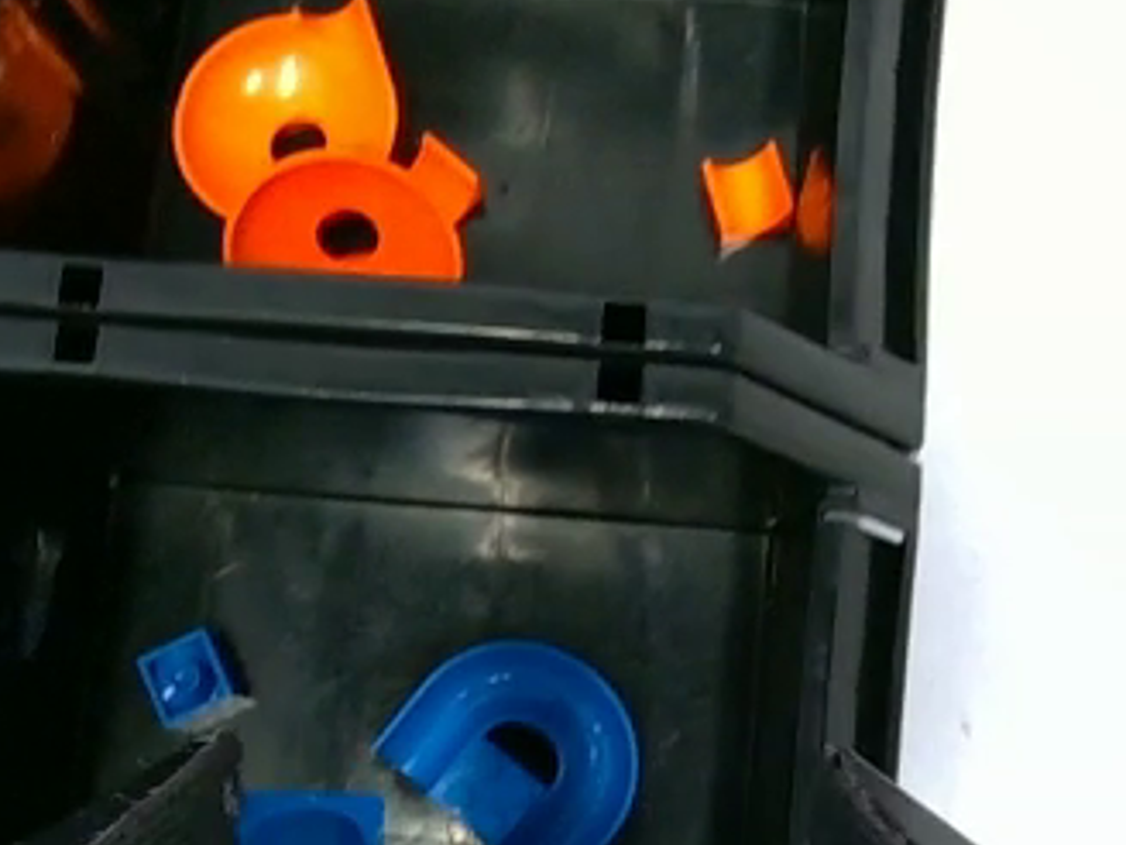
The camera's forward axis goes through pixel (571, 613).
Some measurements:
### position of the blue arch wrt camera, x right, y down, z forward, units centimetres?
(-1.2, 2.9, 26.3)

